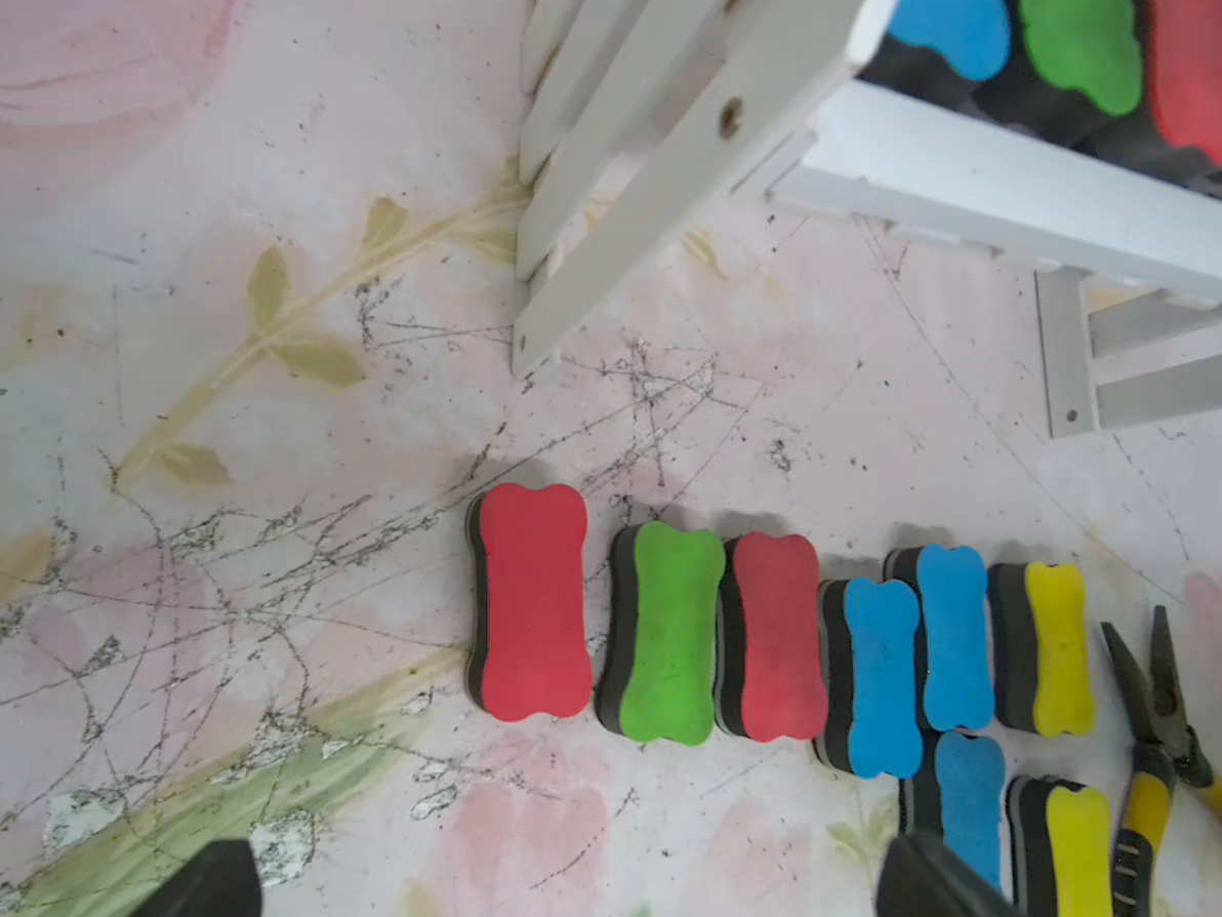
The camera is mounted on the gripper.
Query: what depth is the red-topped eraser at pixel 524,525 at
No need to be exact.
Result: In this image, the depth of the red-topped eraser at pixel 524,525 is roughly 9 inches.
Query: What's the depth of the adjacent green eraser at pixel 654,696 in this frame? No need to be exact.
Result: Looking through the camera, the adjacent green eraser at pixel 654,696 is about 9 inches away.
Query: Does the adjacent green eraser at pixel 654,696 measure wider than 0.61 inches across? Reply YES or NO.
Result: YES
